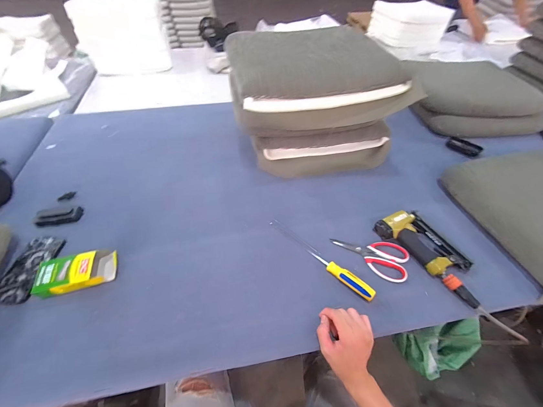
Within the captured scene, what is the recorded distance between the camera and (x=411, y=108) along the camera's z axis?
0.939m

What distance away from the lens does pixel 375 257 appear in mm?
591

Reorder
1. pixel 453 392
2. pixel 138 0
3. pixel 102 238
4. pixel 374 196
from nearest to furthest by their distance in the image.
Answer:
pixel 102 238
pixel 374 196
pixel 453 392
pixel 138 0

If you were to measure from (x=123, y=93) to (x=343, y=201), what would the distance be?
136.5 centimetres

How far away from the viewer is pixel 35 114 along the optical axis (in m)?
1.279

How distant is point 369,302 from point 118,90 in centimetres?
159.4

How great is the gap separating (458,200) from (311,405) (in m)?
0.677

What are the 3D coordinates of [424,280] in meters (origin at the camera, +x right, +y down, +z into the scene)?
(0.348, 0.175, 0.560)

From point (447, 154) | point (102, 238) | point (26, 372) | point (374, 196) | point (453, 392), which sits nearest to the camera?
point (26, 372)

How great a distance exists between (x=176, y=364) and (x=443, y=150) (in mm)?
993

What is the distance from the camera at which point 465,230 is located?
65.8 cm

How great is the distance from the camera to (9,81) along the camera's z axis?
4.502ft

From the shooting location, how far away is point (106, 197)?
69.0 centimetres

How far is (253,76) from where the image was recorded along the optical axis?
561 mm

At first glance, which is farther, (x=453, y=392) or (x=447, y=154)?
(x=453, y=392)

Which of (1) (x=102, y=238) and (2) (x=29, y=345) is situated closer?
(2) (x=29, y=345)

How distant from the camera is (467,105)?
3.147 ft

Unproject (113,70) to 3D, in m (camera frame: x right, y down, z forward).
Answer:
(-1.035, -0.872, 1.611)

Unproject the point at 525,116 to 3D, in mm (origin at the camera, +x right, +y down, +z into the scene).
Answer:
(933, -318, 904)

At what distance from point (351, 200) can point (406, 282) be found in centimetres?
25.8

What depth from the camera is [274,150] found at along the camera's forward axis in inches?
29.38

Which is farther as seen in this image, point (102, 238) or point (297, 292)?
point (102, 238)

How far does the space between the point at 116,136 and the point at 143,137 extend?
0.312 ft
